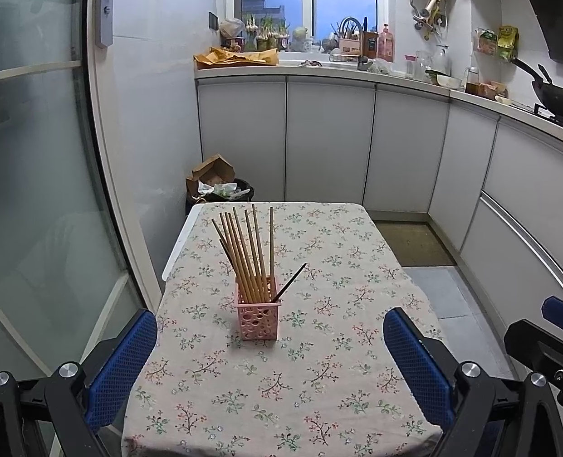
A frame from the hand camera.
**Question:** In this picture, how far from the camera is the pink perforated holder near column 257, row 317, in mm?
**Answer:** About 463 millimetres

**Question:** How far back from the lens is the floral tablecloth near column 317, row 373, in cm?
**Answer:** About 43.3 centimetres

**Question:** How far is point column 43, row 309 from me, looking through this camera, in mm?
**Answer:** About 231 millimetres

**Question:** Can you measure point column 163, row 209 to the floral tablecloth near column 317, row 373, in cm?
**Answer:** About 72.0 centimetres

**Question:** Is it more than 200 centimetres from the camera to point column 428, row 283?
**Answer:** No

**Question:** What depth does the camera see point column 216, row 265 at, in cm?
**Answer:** About 67.4 centimetres

